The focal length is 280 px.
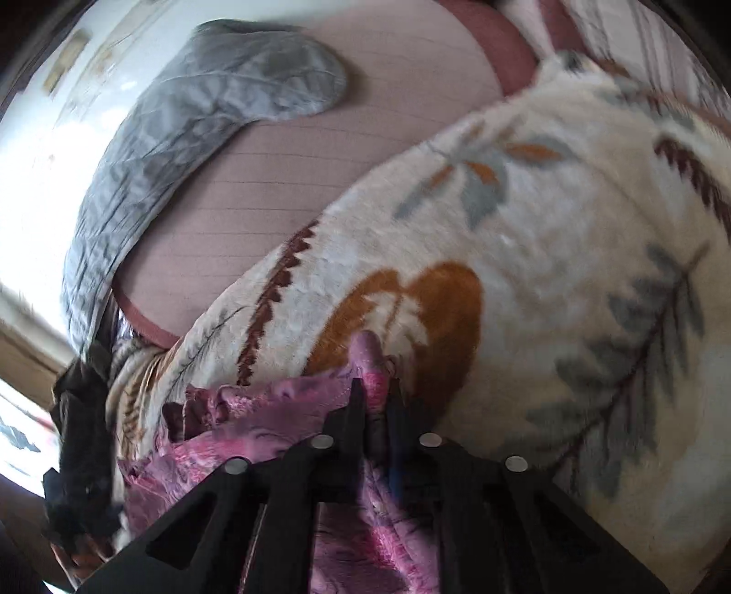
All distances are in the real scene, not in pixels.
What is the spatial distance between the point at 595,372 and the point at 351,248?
18.5 centimetres

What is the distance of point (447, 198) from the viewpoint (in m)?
0.19

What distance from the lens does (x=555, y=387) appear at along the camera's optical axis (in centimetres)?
10.1

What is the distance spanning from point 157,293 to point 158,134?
0.819 feet

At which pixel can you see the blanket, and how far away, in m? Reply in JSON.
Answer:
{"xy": [525, 283], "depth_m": 0.130}

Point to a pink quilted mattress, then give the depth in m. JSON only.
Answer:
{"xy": [319, 155], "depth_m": 0.260}

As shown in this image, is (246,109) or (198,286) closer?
(246,109)

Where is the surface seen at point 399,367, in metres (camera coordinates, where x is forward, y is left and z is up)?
(0.149, -0.016, -0.029)

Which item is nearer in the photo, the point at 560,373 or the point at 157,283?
the point at 560,373

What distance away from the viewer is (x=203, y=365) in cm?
26.6

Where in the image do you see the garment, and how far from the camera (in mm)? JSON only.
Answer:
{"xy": [292, 411], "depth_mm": 143}

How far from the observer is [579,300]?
4.28 inches

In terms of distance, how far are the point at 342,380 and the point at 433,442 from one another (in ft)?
0.26

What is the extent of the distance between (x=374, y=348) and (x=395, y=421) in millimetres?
48

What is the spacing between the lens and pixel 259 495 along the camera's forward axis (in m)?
0.07

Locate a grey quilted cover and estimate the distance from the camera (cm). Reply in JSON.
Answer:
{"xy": [191, 100], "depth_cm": 16.1}

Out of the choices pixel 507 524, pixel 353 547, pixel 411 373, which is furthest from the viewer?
pixel 411 373

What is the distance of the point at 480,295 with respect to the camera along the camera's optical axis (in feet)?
0.46

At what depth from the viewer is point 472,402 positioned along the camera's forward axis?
0.12 metres

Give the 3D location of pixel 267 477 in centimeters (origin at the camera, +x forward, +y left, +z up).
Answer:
(6.9, 3.0, -4.8)

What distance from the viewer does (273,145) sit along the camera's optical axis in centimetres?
24.3
